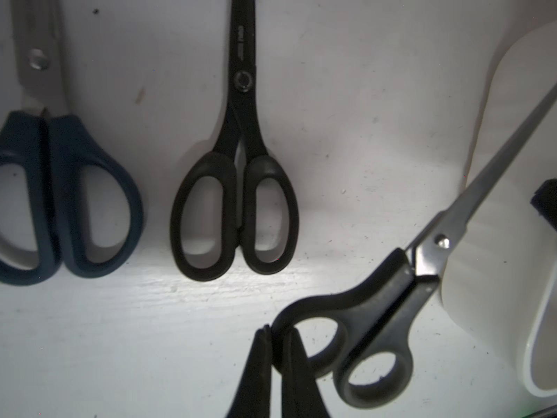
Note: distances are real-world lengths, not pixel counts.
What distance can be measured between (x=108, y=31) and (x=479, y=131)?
24.8 cm

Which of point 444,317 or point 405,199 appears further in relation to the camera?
point 444,317

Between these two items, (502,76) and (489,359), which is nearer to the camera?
(502,76)

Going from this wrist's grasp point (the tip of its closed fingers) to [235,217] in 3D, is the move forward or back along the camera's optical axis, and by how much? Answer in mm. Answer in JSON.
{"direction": "forward", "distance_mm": 34}

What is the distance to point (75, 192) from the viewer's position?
4.16 inches

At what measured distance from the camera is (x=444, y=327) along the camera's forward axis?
0.218 m

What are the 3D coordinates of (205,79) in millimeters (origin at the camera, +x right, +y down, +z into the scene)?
(-37, -63, 119)

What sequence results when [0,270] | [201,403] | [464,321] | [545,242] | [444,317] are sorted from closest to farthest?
1. [0,270]
2. [545,242]
3. [201,403]
4. [464,321]
5. [444,317]

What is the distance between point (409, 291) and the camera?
0.088m

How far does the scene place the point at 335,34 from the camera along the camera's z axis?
0.135 meters

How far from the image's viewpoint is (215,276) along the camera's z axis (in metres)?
0.132

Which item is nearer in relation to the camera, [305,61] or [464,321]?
[305,61]

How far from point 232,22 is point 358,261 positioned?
158 mm

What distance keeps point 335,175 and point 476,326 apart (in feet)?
0.472

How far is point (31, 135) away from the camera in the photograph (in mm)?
96

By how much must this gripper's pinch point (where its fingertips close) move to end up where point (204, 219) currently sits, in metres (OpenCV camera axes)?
(-0.042, -0.043, 0.037)

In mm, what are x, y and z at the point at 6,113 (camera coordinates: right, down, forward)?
(-116, -38, 99)

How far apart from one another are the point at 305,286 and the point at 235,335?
0.177 feet

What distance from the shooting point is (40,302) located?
11.6cm

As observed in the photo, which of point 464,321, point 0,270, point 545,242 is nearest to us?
point 0,270

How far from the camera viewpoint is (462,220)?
0.271 ft

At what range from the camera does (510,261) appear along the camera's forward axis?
14.0cm

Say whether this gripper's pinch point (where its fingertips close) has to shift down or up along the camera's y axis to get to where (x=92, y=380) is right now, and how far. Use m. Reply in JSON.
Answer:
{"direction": "down", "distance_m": 0.040}

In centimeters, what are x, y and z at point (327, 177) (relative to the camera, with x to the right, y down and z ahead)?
(3.2, -1.9, 15.1)

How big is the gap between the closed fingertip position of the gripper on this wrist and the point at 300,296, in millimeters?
68

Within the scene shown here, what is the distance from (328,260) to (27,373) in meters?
0.174

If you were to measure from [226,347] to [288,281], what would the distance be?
5.6 cm
